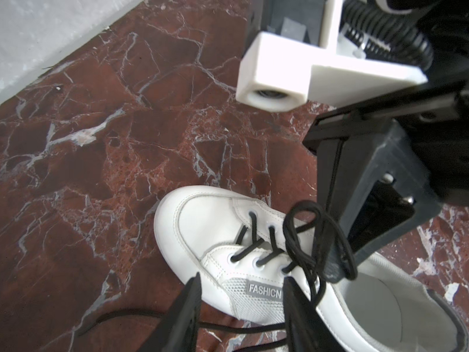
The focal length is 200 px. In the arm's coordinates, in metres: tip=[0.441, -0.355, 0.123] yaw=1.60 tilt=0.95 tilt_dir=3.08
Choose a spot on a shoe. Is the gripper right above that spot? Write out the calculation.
Shoe: pixel (244, 290)
Spot straight below the gripper: (229, 288)
Gap right in the image ≈ 0.011 m
Gap up in the image ≈ -0.001 m
Image right, in the arm's axes = (cos(yaw), sin(yaw)) = (cos(1.60), sin(1.60)) = (-0.029, 1.000)
Image up, in the arm's axes = (-sin(yaw), cos(yaw)) = (-1.000, -0.029)
Move = gap right × image right + gap up × image up = 0.011 × (-0.029, 1.000) + (-0.001) × (-1.000, -0.029) = (0.001, 0.011) m
Goal = tip + move = (0.441, -0.355) + (0.001, 0.011) = (0.442, -0.344) m
Distance to move = √(0.001² + 0.011²) = 0.011 m
Lined up (within 0.02 m)? 0.011 < 0.02, so yes
